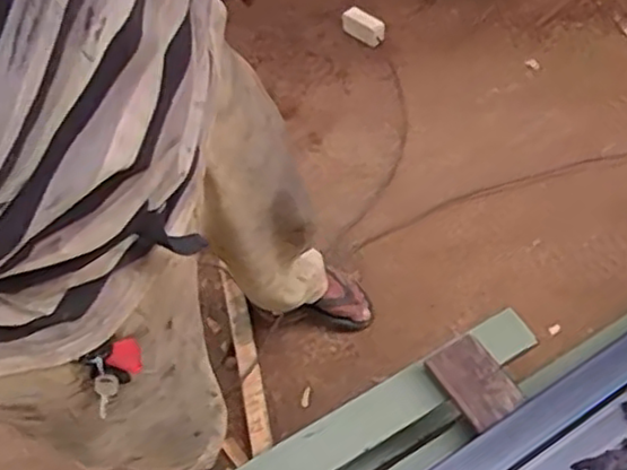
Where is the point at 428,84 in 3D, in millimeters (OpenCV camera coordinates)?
(277, -364, 1845)

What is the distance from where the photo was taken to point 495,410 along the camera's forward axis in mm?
1105

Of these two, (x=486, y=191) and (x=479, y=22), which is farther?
(x=479, y=22)

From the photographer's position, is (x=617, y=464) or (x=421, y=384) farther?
(x=421, y=384)

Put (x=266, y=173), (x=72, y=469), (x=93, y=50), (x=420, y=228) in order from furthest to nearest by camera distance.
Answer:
(x=420, y=228)
(x=72, y=469)
(x=266, y=173)
(x=93, y=50)

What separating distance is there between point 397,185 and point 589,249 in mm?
417

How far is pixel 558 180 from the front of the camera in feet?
5.61

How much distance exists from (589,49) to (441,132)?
0.46 metres

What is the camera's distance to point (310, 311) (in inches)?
57.59

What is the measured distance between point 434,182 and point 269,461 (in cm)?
79.0

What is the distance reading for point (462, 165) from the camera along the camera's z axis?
1723 mm

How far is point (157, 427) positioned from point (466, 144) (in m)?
1.20

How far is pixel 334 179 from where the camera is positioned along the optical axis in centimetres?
169.0

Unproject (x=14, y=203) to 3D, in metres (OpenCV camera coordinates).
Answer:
(-0.154, -0.016, 0.387)

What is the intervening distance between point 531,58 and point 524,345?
3.000 ft

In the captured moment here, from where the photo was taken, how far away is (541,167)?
5.661 feet

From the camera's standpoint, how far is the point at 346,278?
1474mm

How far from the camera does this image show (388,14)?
6.445 feet

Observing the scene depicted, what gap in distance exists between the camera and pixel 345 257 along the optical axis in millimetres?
1565

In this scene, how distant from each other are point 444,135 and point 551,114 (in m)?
0.27

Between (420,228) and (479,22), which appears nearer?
(420,228)

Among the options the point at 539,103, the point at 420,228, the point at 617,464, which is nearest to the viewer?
the point at 617,464

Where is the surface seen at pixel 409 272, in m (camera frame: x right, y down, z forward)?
(0.194, 0.077, 1.549)
